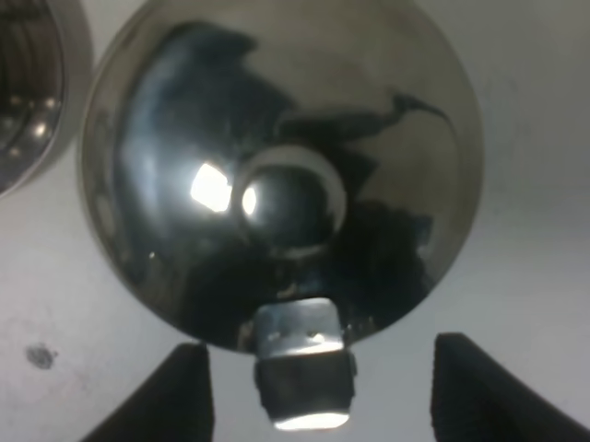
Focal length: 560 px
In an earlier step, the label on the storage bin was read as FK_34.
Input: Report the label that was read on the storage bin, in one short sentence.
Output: The storage bin's label was FK_34.
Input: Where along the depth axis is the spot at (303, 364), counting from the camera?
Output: 11.1 cm
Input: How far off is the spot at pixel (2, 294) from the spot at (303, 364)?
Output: 14.9 cm
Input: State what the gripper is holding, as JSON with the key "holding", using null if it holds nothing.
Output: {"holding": null}
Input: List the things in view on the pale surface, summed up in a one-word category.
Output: Kitchenware
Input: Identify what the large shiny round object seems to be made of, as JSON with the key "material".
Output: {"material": "metal"}
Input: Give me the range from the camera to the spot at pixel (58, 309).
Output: 21.3 cm
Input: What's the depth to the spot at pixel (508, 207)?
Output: 21.5 cm
